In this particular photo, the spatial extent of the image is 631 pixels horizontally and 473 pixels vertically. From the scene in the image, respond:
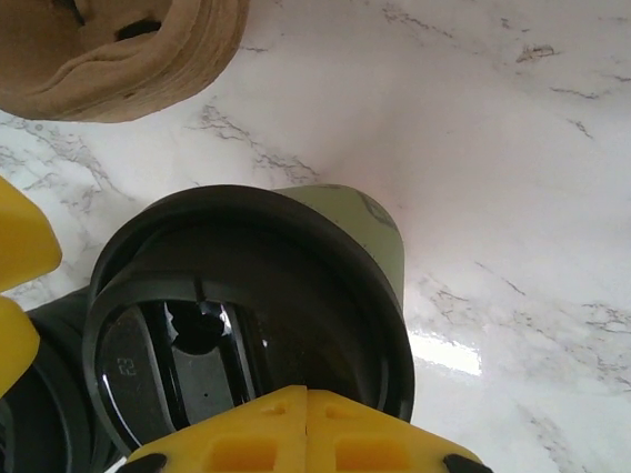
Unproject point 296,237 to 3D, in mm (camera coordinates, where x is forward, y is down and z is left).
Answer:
(96, 0, 4)

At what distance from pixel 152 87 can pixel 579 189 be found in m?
0.167

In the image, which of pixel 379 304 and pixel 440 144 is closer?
pixel 379 304

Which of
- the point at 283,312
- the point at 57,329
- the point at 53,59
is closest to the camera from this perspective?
the point at 283,312

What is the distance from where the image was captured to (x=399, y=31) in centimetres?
18.2

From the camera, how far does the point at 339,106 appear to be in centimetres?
19.6

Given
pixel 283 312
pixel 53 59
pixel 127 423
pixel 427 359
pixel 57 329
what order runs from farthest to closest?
1. pixel 427 359
2. pixel 57 329
3. pixel 53 59
4. pixel 127 423
5. pixel 283 312

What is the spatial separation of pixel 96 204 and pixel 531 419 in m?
0.256

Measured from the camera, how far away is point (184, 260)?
3.56 inches

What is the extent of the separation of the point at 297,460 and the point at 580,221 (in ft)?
0.548

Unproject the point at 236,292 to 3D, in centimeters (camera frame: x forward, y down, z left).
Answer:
(8.5, 1.1, 1.6)

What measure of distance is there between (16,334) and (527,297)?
189 mm

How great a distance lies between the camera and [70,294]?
23.3cm

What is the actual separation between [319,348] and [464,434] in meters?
0.171

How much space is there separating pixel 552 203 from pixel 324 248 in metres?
0.131

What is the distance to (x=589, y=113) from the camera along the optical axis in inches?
6.72

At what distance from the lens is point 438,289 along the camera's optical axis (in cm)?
20.5

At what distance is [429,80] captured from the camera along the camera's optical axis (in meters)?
0.183

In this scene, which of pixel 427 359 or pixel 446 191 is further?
pixel 427 359

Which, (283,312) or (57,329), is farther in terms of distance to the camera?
(57,329)

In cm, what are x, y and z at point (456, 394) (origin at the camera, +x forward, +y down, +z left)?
(21.5, 7.8, -6.9)

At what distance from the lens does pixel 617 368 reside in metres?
0.191

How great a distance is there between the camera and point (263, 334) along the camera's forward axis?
88 millimetres
